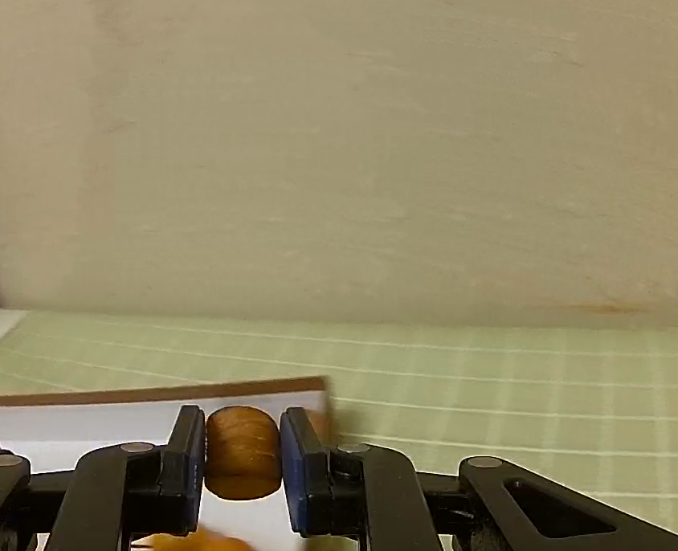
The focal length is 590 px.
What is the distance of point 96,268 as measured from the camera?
0.634 metres

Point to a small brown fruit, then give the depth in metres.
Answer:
(242, 451), 0.123 metres

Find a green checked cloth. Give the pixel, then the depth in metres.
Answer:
[606, 422], 0.351 metres

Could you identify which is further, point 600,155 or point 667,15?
point 600,155

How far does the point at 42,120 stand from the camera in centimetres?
57.2

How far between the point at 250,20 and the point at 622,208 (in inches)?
12.84

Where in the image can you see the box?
(83, 418)

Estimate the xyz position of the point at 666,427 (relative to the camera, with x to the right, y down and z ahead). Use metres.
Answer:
(0.209, 0.093, 0.331)

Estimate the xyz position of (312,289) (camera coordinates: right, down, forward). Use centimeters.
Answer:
(-2.4, 1.3, 54.7)

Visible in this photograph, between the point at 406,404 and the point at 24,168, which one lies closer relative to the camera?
the point at 406,404

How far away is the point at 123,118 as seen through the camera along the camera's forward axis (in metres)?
0.536

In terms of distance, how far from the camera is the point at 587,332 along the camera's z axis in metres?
0.441

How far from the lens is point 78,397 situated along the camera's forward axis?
0.414 m

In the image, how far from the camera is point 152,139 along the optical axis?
53.7cm

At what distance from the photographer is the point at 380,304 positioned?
53.0 cm

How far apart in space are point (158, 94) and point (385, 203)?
22.7cm

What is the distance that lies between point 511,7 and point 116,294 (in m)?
0.496

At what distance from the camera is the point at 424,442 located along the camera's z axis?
1.220ft

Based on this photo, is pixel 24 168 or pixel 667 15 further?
pixel 24 168

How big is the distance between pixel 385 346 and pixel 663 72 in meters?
0.299
